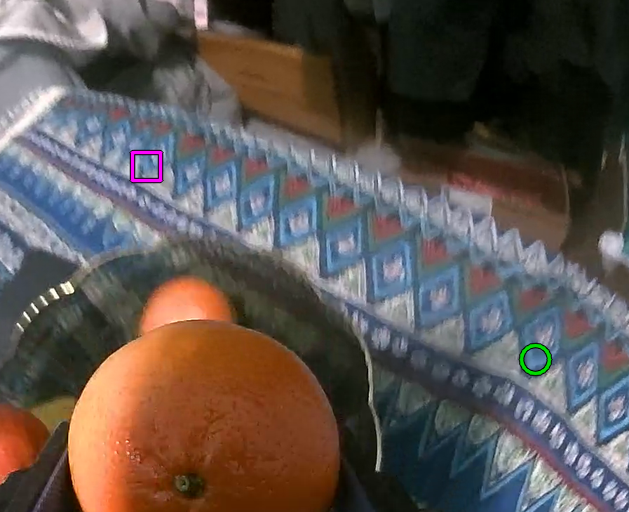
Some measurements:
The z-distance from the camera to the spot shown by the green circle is twenty-one centimetres.
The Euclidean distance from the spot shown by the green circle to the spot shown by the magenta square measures thirty-two centimetres.
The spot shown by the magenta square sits thirty-five centimetres from the camera.
